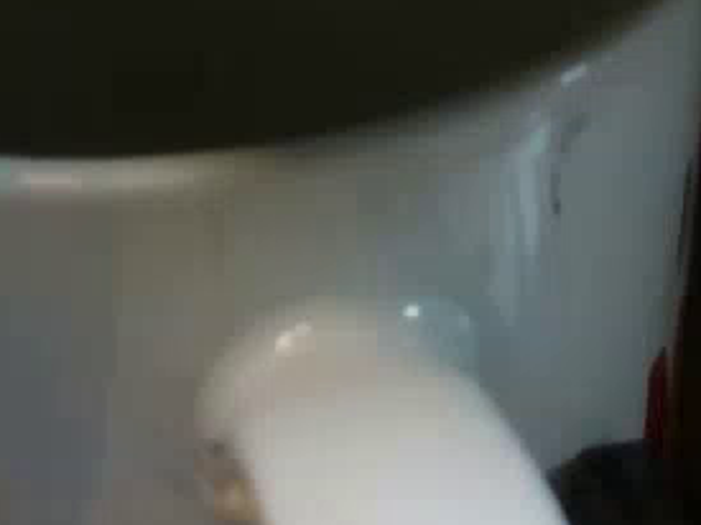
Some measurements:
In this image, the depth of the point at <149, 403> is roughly 0.106 m.
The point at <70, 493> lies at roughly 0.110 m from the camera.
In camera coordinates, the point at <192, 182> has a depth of 0.101 m.
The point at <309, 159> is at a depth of 0.102 m.
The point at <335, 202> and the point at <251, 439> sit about 0.017 m from each other.
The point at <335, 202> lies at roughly 0.104 m from the camera.
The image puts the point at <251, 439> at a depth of 0.104 m.
